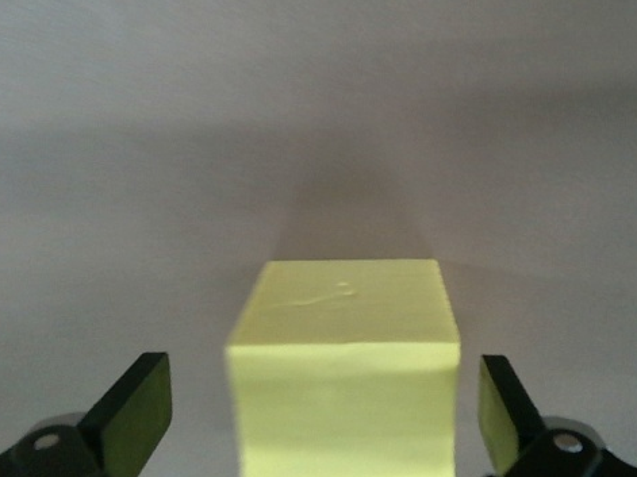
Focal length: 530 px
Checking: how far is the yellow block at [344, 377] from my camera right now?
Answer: 5.2 inches
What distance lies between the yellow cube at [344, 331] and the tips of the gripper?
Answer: 1.4 inches
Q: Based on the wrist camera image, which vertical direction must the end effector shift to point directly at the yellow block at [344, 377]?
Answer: up
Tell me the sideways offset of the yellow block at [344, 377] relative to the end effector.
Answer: right: 0.3 inches
